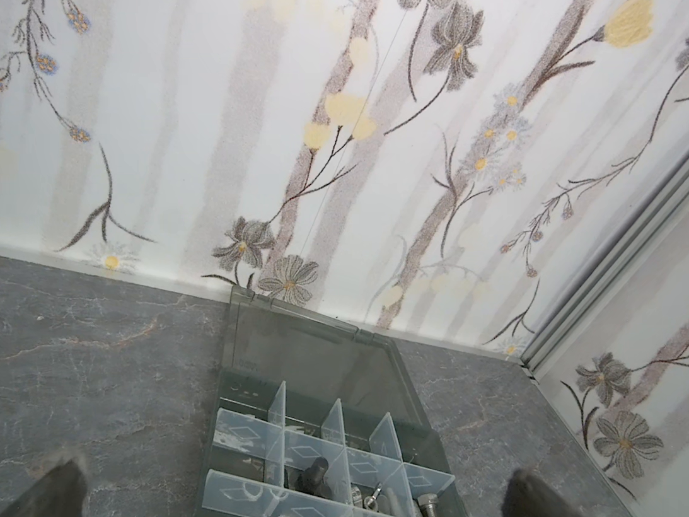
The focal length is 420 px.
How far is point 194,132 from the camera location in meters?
0.55

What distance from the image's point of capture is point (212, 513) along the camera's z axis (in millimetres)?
401

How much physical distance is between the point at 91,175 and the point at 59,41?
159mm

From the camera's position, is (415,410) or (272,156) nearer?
(272,156)

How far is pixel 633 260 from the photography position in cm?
87.6

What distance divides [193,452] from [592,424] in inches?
30.66

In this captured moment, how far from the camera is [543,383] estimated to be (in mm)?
990

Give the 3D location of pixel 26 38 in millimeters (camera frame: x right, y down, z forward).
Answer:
(-365, -236, 433)

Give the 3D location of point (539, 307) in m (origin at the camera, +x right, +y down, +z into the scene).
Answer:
(0.401, 0.097, 0.957)

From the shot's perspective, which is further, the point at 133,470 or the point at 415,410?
the point at 415,410

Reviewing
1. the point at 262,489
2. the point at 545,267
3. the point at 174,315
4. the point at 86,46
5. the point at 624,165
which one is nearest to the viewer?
the point at 262,489

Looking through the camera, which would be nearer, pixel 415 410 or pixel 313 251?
pixel 415 410

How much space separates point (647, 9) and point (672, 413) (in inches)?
23.66

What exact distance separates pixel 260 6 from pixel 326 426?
0.49 meters

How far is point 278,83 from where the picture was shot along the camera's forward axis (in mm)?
554

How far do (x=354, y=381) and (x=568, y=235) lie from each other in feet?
1.68

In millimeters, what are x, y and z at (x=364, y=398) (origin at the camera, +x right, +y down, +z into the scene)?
(24, 192, 636)

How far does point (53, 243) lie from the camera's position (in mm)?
565

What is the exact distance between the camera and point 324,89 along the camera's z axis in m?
0.58

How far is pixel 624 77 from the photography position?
28.01 inches

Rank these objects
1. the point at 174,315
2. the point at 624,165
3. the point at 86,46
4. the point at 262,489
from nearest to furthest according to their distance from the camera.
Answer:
the point at 262,489 → the point at 86,46 → the point at 174,315 → the point at 624,165

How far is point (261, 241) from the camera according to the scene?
67.3 cm

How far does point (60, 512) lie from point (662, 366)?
0.95 m
